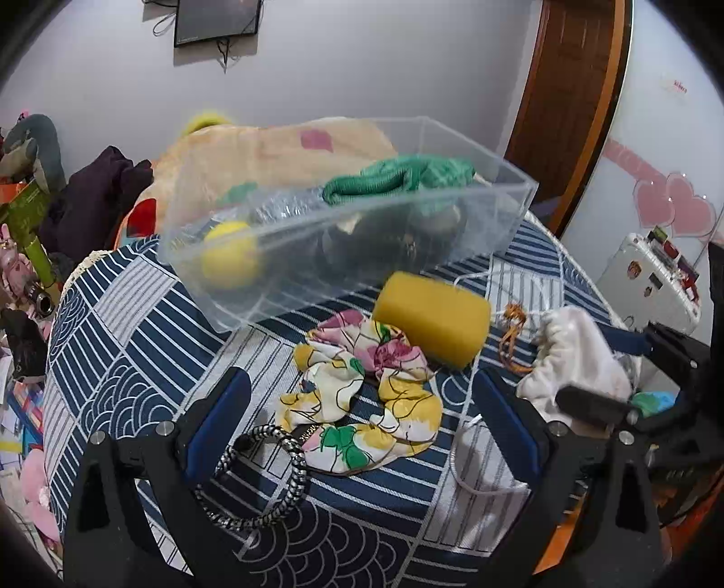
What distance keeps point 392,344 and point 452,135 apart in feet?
0.73

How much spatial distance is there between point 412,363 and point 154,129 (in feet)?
5.14

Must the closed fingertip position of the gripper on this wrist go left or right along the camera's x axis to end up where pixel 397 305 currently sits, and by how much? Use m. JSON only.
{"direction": "right", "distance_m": 0.019}

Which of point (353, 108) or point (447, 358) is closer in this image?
point (447, 358)

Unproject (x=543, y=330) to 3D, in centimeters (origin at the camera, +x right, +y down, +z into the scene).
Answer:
(12.2, 2.6, 15.8)

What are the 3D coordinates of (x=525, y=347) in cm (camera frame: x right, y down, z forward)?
(11.5, 3.9, 17.1)

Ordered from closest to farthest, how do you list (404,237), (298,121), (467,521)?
(467,521) → (404,237) → (298,121)

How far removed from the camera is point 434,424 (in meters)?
0.13

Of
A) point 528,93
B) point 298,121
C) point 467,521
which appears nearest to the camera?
point 467,521

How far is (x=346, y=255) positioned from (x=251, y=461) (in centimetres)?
12.6

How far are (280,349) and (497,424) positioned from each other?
12.6 cm

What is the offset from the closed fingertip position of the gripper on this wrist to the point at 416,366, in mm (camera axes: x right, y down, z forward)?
(28, 3, 7)

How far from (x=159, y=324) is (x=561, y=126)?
2.27 meters

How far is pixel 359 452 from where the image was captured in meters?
0.11

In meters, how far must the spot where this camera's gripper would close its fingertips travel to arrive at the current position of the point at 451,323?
0.05

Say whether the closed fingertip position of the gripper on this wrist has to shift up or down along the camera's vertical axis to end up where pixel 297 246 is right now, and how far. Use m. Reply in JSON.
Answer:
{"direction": "up", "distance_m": 0.058}

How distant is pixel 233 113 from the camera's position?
3.543 feet

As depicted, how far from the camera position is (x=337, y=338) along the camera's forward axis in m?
0.14

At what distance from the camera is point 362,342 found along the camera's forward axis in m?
0.14

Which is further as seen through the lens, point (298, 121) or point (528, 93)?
point (528, 93)

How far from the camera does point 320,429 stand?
116 mm

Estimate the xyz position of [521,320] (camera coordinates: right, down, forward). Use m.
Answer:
(0.112, 0.020, 0.173)

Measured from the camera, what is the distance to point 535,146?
1594mm

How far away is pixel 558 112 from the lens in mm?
1286

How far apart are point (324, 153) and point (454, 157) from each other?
133 millimetres

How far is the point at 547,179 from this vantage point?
1.59 meters

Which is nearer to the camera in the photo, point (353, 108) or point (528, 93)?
point (353, 108)
